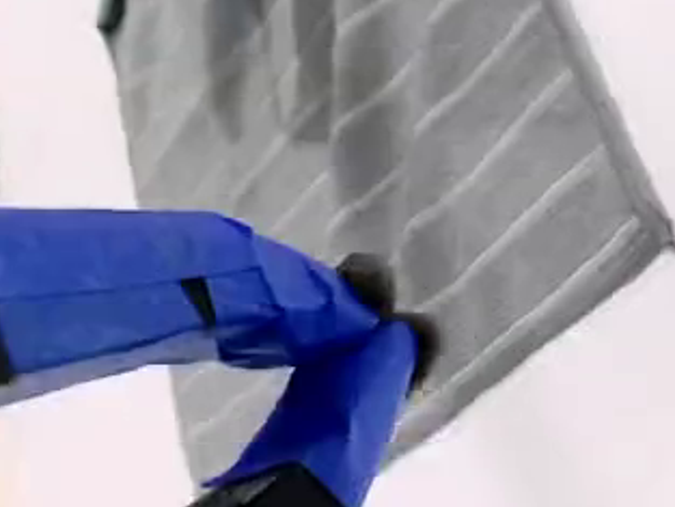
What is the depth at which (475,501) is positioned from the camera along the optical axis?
1.028 ft

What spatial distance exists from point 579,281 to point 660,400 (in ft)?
0.134

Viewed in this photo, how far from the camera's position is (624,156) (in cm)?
25.4

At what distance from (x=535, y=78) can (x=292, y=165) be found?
0.146 m

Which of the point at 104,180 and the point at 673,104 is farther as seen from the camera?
the point at 104,180

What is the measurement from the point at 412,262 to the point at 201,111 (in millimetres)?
195

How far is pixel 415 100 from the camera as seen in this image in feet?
1.065

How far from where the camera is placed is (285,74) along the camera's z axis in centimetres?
40.5

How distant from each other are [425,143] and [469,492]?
0.376 feet

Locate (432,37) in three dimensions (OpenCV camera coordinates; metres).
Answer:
(0.031, -0.070, 0.315)

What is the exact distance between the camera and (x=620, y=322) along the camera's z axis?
258mm

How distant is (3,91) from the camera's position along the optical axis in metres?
0.916

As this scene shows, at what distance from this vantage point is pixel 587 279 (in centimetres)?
26.6

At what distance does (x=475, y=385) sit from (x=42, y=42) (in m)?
0.591

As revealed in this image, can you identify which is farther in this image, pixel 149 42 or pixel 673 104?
pixel 149 42

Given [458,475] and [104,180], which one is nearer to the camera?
[458,475]

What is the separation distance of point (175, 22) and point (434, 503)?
291mm

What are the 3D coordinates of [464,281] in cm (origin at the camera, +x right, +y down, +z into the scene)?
(4.0, 0.9, 30.4)

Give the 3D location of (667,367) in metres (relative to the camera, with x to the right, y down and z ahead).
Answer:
(0.085, 0.030, 0.245)

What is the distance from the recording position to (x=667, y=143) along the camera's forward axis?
24.3cm

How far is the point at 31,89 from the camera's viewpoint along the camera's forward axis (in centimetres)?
82.4
